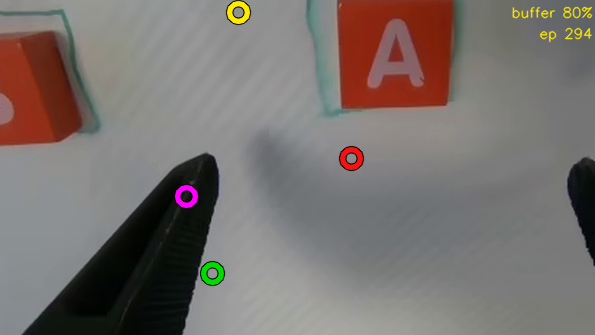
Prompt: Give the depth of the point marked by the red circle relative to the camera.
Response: 15.1 cm.

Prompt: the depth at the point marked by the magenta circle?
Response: 11.1 cm.

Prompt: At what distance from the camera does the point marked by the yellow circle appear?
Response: 13.7 cm.

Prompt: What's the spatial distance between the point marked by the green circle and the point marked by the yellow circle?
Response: 9.2 cm.

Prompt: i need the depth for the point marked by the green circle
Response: 17.5 cm.

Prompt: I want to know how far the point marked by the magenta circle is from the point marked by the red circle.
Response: 5.9 cm.

